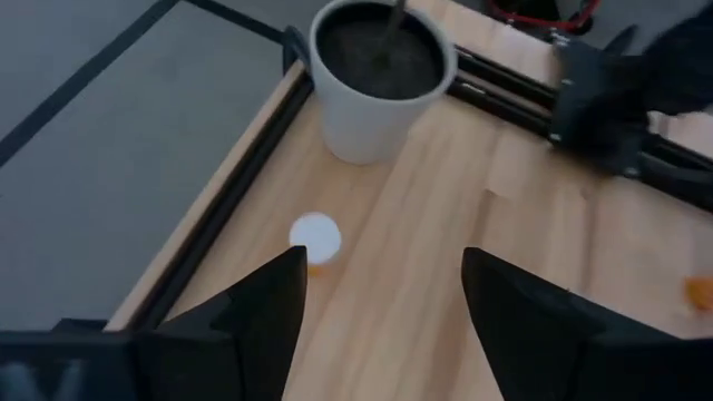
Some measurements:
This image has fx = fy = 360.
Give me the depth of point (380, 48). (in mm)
335 mm.
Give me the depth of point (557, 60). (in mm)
549 mm.
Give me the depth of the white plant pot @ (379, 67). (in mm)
332 mm.
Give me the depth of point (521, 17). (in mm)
1694 mm.
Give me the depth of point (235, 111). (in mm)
1400 mm.
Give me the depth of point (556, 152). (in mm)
483 mm.
